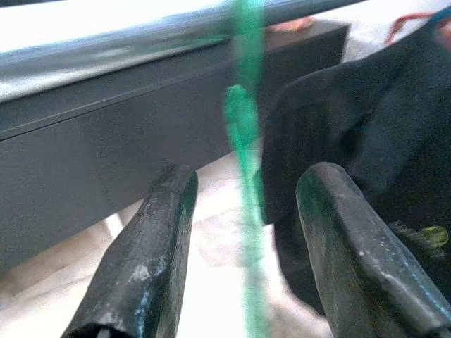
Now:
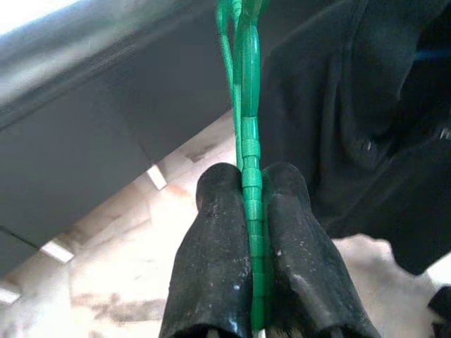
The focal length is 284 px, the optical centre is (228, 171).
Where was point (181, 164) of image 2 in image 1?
hidden
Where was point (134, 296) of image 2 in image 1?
out of view
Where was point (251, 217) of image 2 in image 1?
moved
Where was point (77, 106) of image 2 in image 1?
[47, 142]
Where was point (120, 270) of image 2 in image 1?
[50, 329]
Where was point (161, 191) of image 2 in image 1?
hidden
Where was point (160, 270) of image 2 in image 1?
hidden
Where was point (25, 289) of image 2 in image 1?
out of view
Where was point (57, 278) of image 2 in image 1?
out of view
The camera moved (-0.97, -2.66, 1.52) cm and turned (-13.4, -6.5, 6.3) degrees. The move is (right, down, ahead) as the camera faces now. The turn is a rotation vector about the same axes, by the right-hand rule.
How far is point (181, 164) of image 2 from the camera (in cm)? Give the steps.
Match in image 1: hidden, so can't triangulate
Depth ≈ 108.5 cm
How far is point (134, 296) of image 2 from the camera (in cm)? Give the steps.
Match in image 1: out of view, so can't triangulate
Depth ≈ 80.2 cm
